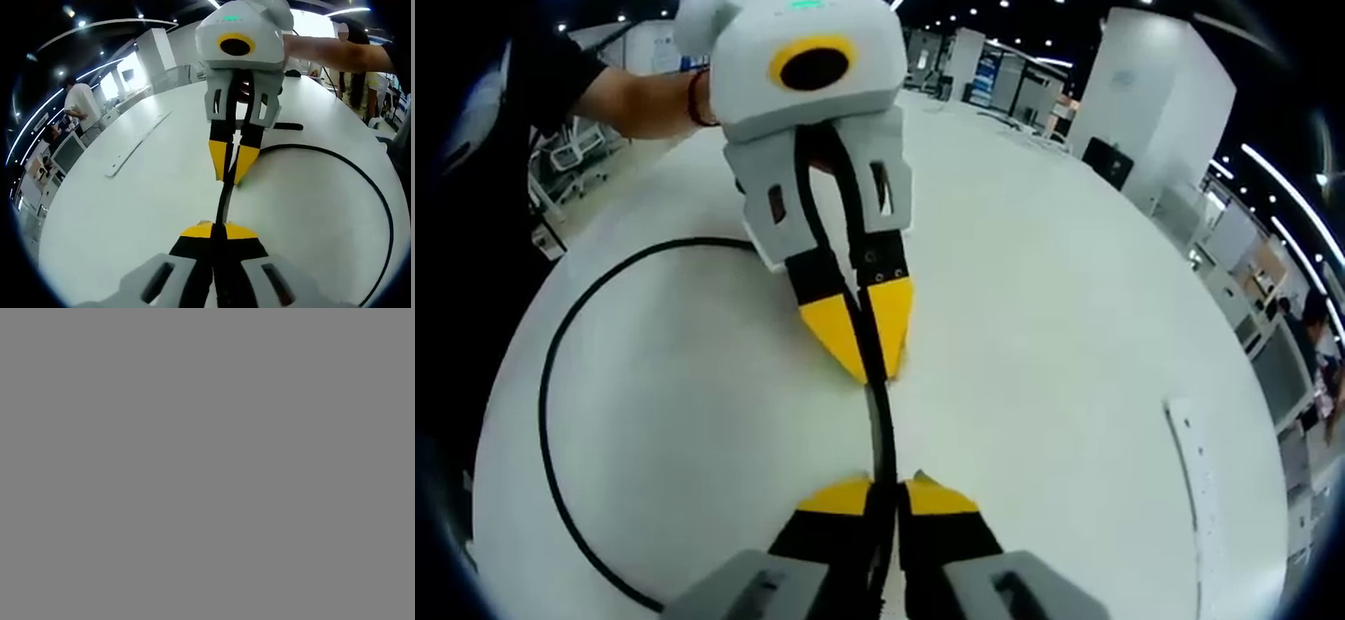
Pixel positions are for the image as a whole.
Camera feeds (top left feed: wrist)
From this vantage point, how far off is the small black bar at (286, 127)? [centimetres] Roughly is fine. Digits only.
21
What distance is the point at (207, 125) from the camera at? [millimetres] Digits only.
278
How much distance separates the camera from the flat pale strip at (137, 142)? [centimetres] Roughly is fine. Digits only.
30
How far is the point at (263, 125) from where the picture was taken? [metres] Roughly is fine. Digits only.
0.12
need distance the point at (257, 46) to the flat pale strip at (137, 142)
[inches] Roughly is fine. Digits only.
13
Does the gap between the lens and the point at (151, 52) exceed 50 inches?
yes
